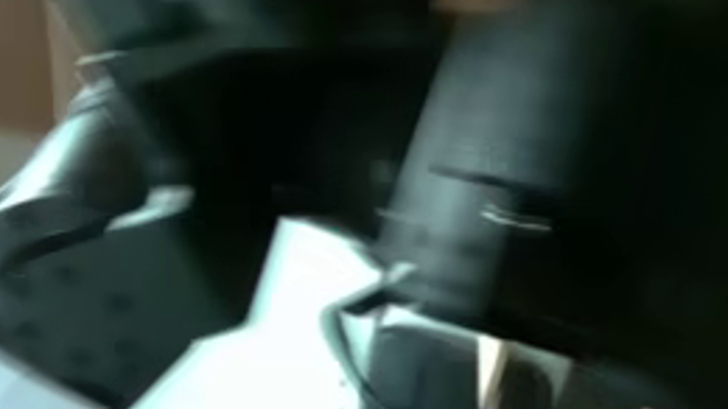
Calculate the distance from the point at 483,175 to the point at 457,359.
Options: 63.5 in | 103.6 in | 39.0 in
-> 103.6 in
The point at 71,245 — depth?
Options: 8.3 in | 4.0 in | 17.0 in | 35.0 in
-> 8.3 in
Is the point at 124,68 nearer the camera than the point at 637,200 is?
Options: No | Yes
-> No
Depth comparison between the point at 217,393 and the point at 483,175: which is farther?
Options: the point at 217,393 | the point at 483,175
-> the point at 217,393
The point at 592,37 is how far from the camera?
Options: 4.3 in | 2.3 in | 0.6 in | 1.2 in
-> 4.3 in
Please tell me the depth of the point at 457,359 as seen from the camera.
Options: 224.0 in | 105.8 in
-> 105.8 in
